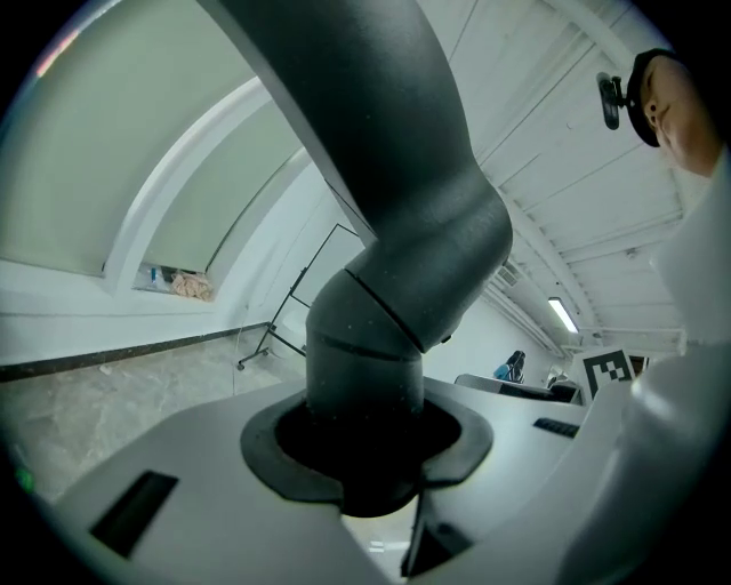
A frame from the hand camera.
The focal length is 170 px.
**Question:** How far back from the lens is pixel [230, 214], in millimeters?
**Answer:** 1216

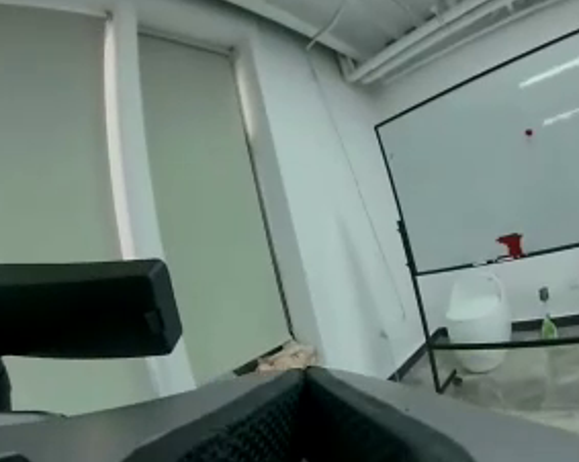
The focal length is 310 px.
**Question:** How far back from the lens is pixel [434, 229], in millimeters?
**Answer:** 1643

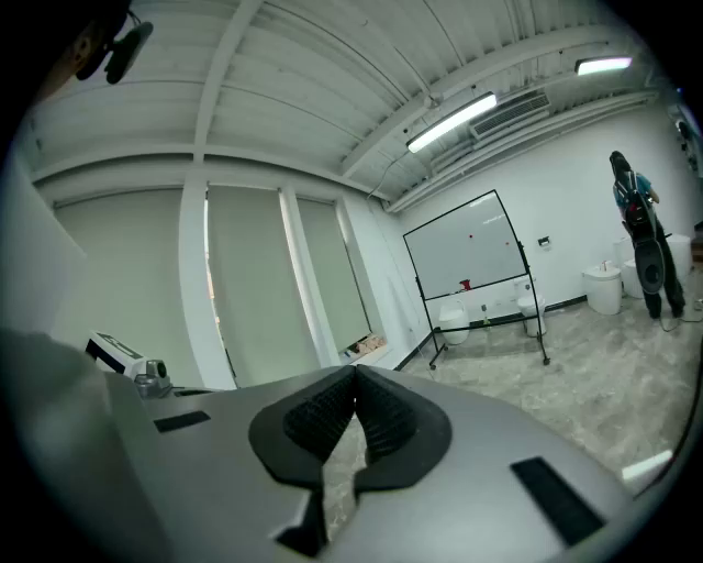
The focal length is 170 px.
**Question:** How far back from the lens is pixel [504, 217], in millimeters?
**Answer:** 1351

